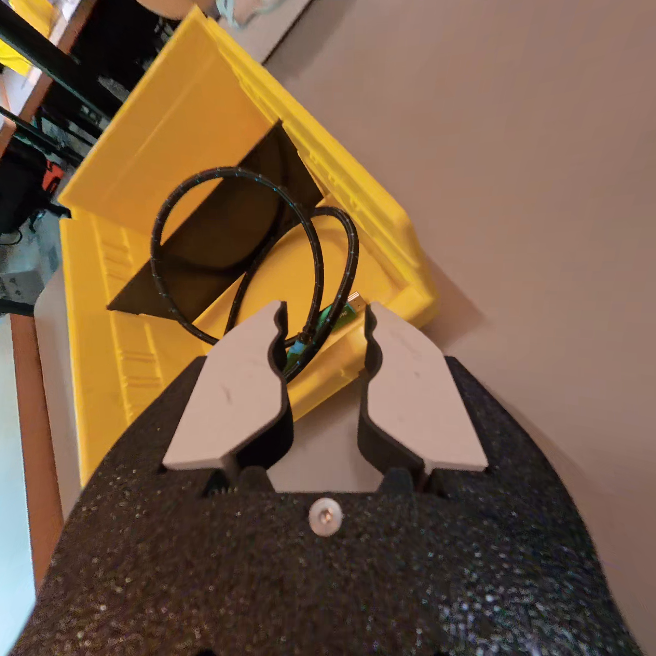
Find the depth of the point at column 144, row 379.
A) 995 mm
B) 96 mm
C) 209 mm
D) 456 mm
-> C)
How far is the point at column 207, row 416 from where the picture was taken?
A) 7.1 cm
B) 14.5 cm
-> A)
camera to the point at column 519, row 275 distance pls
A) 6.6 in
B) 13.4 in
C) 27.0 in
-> A)
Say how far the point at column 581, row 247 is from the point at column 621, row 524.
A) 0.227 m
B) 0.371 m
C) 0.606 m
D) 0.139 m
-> D)
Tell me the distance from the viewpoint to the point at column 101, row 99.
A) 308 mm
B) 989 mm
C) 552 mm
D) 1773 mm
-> C)
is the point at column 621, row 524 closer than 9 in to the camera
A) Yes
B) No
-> A)
